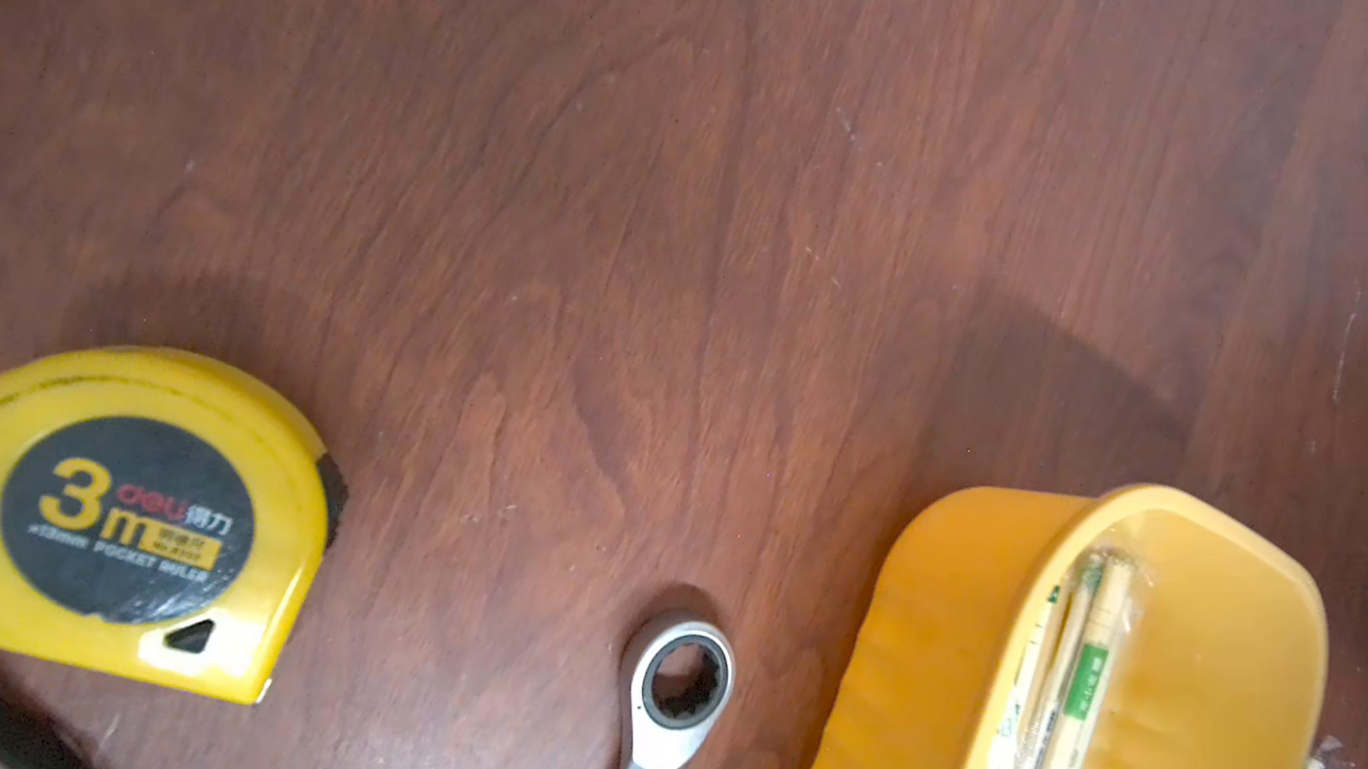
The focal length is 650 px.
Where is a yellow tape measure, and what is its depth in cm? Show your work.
Position in the image: (122, 511)
Edges: (84, 667), (158, 349)
Apparent size = √((158 − 84)² + (667 − 349)²) = 326 px
Real size ≈ 5.4 cm
Distance = focal length × real size ÷ apparent size = 650 × 5.4 ÷ 326 = 10.8 cm
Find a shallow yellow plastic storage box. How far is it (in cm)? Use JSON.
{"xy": [1196, 760], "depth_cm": 25.3}
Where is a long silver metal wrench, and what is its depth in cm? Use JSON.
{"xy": [668, 716], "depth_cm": 18.0}
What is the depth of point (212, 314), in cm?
13.3
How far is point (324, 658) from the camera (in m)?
0.150
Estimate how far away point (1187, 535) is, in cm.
19.5
